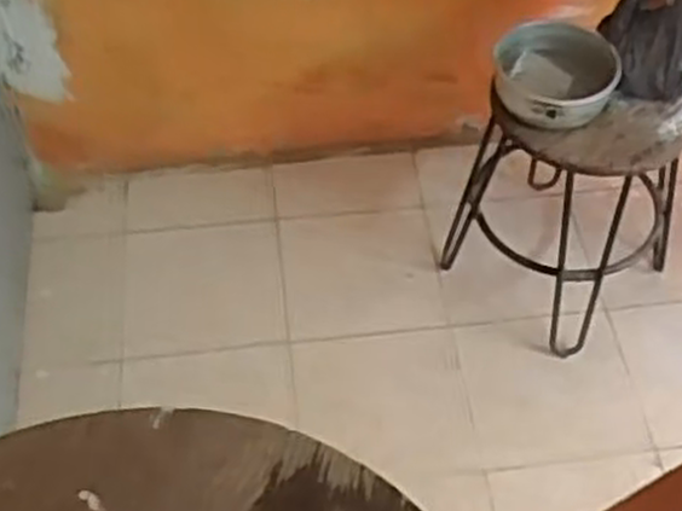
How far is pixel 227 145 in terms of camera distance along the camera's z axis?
209.1 centimetres

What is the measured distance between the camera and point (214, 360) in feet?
5.82

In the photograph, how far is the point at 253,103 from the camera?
6.669ft

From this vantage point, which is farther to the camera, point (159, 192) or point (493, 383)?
point (159, 192)

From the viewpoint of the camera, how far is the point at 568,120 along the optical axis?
1463 millimetres

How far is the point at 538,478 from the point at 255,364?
0.55 m

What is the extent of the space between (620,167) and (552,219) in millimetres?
461

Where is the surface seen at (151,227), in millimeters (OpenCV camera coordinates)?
(-389, -57, 2002)

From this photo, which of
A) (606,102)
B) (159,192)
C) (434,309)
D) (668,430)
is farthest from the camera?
(159,192)

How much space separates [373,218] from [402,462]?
22.98 inches

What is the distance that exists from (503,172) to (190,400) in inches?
30.87

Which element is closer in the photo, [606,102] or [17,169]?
[606,102]

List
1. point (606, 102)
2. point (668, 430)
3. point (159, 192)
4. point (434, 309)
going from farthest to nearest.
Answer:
1. point (159, 192)
2. point (434, 309)
3. point (668, 430)
4. point (606, 102)

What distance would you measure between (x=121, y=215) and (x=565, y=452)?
1019 mm

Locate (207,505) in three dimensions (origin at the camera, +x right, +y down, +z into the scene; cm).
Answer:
(-10.5, 19.8, 75.8)

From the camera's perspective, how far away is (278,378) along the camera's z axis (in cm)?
175.0

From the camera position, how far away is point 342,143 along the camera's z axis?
2167 mm

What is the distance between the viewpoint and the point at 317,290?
1.87m

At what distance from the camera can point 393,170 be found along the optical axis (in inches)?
81.92

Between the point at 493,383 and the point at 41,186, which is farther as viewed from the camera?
the point at 41,186

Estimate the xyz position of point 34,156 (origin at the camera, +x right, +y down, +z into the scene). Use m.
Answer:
(-0.609, -0.197, 1.951)

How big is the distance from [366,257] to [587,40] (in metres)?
0.62

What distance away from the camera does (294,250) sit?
1.95 meters
